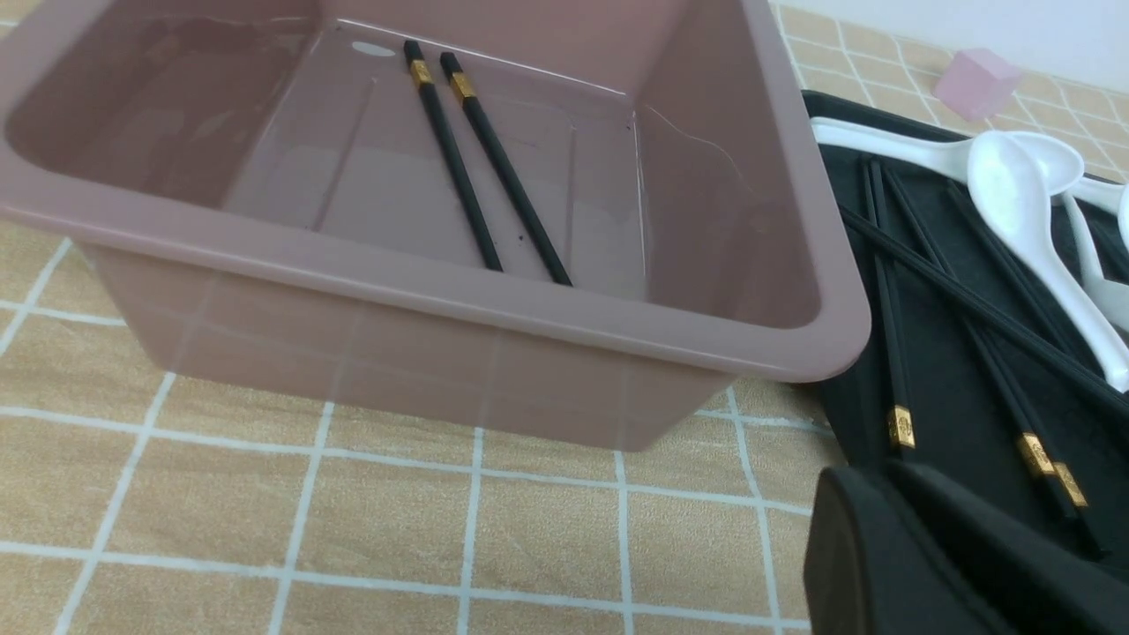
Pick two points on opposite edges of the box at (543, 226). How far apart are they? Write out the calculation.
Physical size ≈ 21.0 cm
Endpoints: (27, 226), (842, 226)
Size in the image = 842 - 27 = 815 px
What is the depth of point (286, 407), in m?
0.247
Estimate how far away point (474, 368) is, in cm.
22.1
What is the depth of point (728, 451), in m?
0.290
